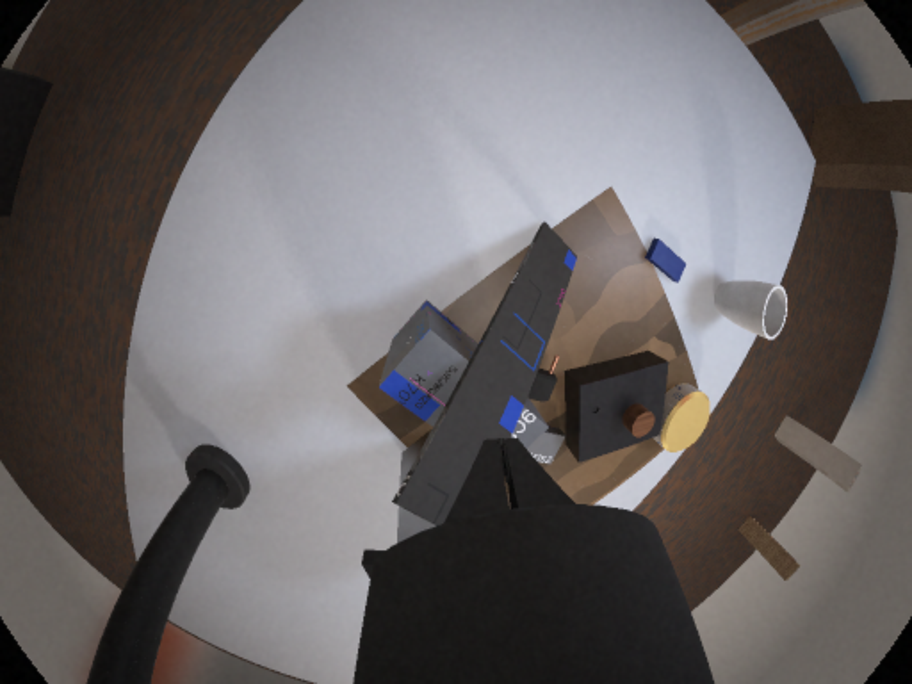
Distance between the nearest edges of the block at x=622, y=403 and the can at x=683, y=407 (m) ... 0.01 meters
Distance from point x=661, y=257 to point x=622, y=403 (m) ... 0.16 meters
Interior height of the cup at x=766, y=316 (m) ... 0.08 meters
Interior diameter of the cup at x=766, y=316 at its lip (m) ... 0.05 meters
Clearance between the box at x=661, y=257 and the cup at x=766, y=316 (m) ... 0.07 meters
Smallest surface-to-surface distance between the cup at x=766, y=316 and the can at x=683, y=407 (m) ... 0.09 meters
